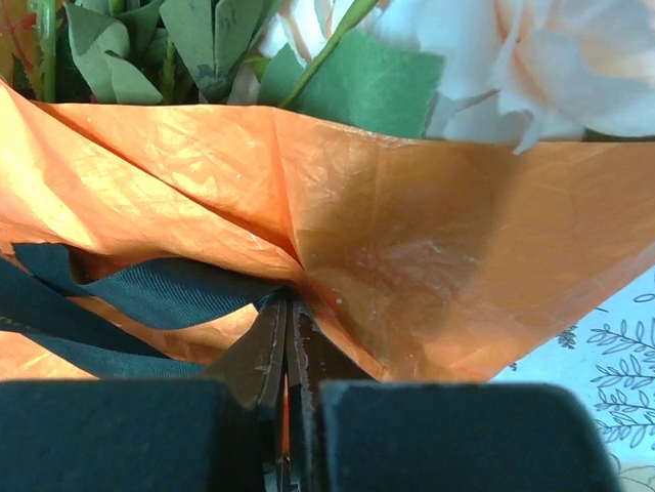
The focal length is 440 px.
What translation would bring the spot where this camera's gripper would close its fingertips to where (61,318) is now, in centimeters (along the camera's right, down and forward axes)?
(-9.0, 0.8, 1.5)

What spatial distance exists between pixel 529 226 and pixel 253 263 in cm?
7.4

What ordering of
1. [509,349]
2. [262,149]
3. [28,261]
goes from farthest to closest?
1. [28,261]
2. [509,349]
3. [262,149]

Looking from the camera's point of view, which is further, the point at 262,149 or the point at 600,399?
the point at 600,399

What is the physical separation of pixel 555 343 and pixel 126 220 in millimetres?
144

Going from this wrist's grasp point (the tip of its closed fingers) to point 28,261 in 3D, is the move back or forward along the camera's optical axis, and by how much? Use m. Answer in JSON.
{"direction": "forward", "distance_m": 0.021}

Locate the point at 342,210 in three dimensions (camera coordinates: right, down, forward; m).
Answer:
(0.003, -0.009, 0.112)

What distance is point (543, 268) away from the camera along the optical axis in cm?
11.6

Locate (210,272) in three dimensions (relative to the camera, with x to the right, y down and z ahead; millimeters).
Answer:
(-37, 8, 136)

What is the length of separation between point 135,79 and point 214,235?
0.046 metres

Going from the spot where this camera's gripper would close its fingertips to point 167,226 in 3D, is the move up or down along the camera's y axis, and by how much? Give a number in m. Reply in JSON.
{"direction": "up", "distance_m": 0.026}

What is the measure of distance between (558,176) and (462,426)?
0.301ft

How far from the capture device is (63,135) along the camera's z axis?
0.120m

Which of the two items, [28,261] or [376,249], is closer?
[376,249]

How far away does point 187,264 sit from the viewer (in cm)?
13.7

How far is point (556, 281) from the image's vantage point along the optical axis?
0.384ft

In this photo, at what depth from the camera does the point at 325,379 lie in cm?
7.9

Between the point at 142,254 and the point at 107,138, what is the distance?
42 millimetres

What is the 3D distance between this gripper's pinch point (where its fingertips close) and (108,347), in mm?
72

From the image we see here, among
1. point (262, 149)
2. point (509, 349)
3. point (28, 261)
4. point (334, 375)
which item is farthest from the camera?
point (28, 261)

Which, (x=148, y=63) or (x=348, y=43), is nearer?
(x=348, y=43)

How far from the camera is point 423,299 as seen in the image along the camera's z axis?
0.126 m

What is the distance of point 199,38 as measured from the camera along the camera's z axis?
4.06 inches

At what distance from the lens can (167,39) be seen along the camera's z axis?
0.374 feet

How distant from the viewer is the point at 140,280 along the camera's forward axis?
13.6 cm

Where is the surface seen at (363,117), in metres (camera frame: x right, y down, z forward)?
(0.008, -0.028, 0.098)

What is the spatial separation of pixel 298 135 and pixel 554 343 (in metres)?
0.112
